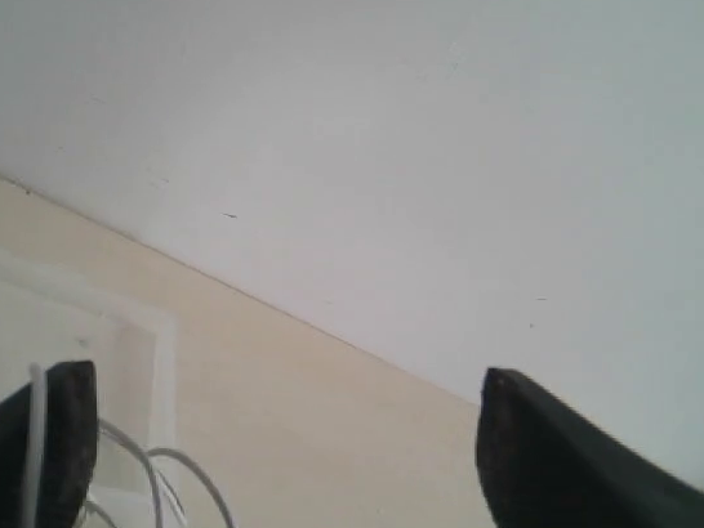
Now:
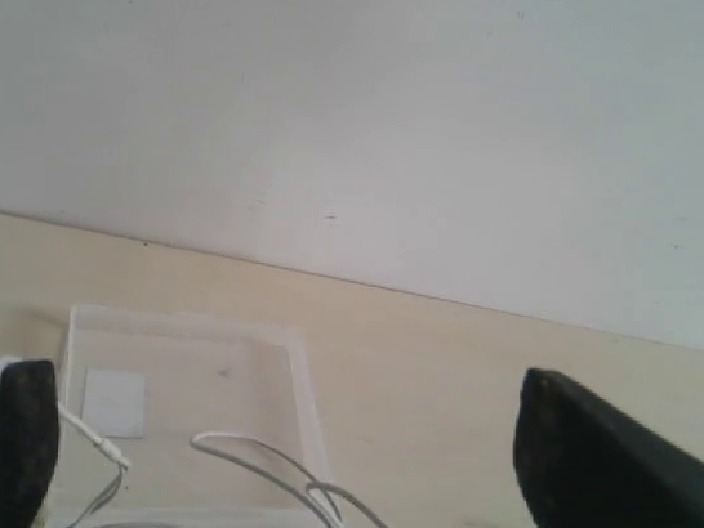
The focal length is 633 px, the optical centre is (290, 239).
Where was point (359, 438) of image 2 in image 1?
[208, 439]
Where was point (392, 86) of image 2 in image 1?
[325, 97]
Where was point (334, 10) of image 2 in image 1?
[291, 4]
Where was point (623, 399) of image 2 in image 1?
[456, 457]
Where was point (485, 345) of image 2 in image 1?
[345, 379]
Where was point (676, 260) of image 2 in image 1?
[526, 337]
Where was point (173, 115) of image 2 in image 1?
[100, 59]
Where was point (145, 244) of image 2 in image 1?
[26, 192]
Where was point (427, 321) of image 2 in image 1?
[297, 343]
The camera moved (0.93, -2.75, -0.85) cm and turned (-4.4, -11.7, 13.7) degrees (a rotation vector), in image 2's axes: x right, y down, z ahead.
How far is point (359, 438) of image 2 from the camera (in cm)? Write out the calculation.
Same point in image 1: (208, 439)
Lens distortion: small
Without the rotation = (208, 439) rotated by (4.4, 11.7, -13.7) degrees = (380, 385)
Disparity in y = 385 - 438 = -53 px
Pixels from centre = 385 - 239 = 146 px
Depth = (focal length * move down - pixels from centre * move ahead) / disparity = (633 * (-2.75) - 146 * (-0.85)) / (-53) = (-1740.75 - (-124.1)) / (-53) = -1616.65 / (-53) = 30.5 cm
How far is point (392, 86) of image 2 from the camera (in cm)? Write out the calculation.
Same point in image 1: (325, 97)
Lens distortion: small
Without the rotation = (325, 97) rotated by (4.4, 11.7, -13.7) degrees = (416, 20)
Disparity in y = 20 - 86 = -66 px
Pixels from centre = 20 - 239 = -219 px
Depth = (focal length * move down - pixels from centre * move ahead) / disparity = (633 * (-2.75) - (-219) * (-0.85)) / (-66) = (-1740.75 - 186.15) / (-66) = -1926.9 / (-66) = 29.2 cm
